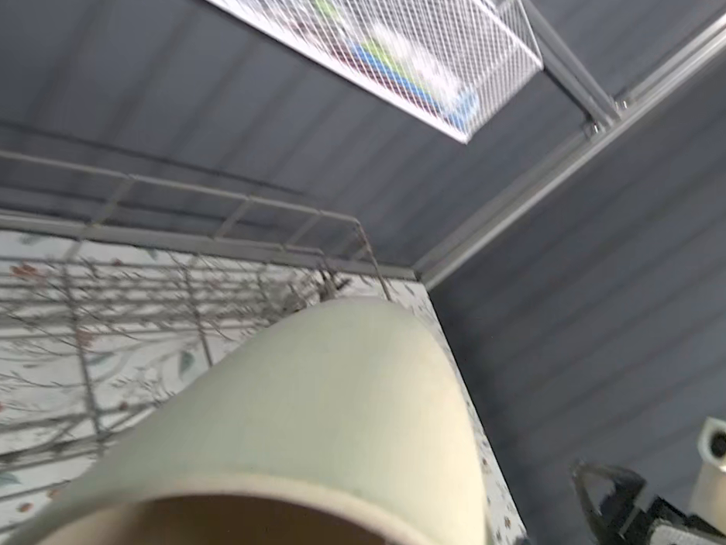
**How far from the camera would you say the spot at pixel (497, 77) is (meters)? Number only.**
0.472

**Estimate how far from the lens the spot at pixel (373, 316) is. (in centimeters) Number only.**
13.4

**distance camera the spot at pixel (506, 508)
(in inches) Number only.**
32.0

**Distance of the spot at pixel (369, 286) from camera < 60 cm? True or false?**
false

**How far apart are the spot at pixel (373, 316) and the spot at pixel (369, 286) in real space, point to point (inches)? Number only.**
30.2

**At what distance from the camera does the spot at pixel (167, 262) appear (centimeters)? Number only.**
67.4

